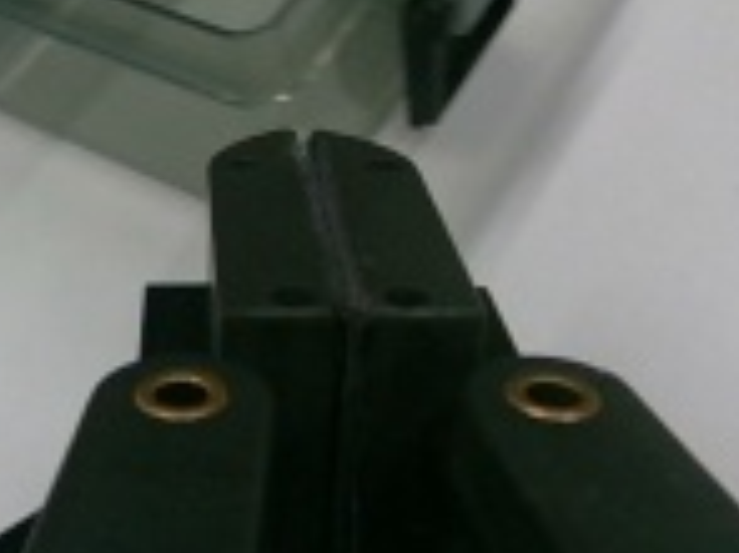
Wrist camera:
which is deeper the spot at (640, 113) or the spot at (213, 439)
The spot at (640, 113)

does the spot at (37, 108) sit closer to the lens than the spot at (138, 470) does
No

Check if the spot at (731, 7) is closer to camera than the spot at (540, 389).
No

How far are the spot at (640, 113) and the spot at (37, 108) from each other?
Approximately 9.0 cm

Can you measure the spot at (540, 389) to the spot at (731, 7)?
Approximately 11.3 cm

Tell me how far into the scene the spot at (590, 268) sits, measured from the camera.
Approximately 15.0 cm

